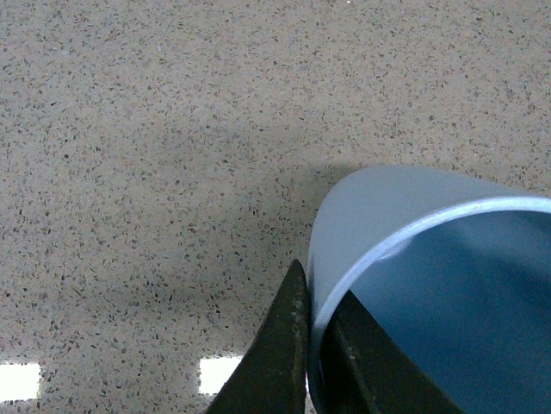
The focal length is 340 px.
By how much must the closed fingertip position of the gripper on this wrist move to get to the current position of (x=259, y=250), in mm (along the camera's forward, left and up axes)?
(86, 19, -2)

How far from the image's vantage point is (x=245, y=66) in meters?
0.21

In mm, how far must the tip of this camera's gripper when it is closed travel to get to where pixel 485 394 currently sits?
71

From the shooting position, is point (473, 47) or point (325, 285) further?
point (473, 47)

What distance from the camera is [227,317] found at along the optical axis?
7.09 inches

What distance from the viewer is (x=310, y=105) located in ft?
0.68

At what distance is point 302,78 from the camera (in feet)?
0.69

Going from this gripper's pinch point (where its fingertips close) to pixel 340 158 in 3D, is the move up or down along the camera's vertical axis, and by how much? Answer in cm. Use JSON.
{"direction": "up", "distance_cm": 5.0}

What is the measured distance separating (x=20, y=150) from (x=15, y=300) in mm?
84

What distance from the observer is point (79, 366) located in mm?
173

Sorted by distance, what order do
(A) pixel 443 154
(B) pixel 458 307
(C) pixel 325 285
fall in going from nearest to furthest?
(C) pixel 325 285
(B) pixel 458 307
(A) pixel 443 154

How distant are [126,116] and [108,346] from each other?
0.13 meters

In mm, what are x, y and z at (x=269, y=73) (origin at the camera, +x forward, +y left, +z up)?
(210, 4, 85)

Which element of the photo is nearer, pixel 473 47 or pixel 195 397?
pixel 195 397

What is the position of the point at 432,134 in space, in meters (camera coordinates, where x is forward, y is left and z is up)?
(0.205, -0.094, 0.046)

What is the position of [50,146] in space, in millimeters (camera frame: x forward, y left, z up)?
(196, 129, 38)

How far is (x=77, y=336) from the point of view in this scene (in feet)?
0.58

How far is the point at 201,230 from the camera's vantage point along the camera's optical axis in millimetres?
189

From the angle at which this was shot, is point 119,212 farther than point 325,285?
Yes

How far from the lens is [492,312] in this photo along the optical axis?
0.12 meters

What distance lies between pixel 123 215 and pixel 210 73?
0.10 meters

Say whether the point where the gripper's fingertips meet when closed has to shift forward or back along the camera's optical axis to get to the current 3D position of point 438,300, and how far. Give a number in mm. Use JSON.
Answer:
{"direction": "forward", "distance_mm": 35}

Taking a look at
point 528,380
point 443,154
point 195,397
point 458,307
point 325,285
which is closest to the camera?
point 325,285

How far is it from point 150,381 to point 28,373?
0.06 m

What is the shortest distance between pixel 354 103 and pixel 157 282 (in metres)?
0.15

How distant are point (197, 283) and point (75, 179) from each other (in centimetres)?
9.1

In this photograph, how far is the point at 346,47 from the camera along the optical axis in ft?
0.71
